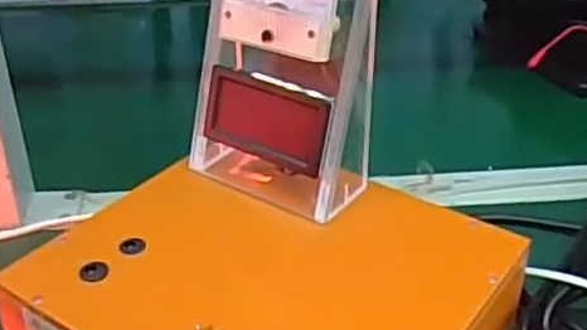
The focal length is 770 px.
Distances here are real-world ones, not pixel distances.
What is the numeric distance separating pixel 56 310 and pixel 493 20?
0.573 m

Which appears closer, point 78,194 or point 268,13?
point 268,13

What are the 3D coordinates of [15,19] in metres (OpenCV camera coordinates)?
(-0.303, -0.159, 0.844)

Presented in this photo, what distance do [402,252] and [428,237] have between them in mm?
18

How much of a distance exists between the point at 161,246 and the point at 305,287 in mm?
75

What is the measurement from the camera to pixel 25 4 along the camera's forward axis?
0.847 meters

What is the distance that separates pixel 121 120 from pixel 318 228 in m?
0.628

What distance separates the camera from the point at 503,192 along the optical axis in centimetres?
52.6

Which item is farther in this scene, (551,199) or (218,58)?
(551,199)

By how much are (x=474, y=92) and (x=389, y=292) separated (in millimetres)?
486

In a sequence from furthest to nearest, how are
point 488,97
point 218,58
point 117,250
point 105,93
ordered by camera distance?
point 105,93 > point 488,97 > point 218,58 > point 117,250

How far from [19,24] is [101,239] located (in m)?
0.536

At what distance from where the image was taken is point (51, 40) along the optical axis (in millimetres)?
883

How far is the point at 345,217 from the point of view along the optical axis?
413mm

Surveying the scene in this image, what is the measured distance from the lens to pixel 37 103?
0.896 meters

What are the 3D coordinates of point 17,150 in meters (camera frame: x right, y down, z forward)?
(-0.178, -0.009, 0.500)

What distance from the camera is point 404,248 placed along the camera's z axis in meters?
0.397

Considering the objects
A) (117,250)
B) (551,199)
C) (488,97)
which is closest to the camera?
(117,250)

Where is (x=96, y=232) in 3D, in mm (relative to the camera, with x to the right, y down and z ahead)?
(-101, 34, 397)

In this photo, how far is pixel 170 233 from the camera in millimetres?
395

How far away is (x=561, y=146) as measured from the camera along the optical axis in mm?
785

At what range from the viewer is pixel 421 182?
540 mm

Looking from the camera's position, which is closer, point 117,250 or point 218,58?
point 117,250
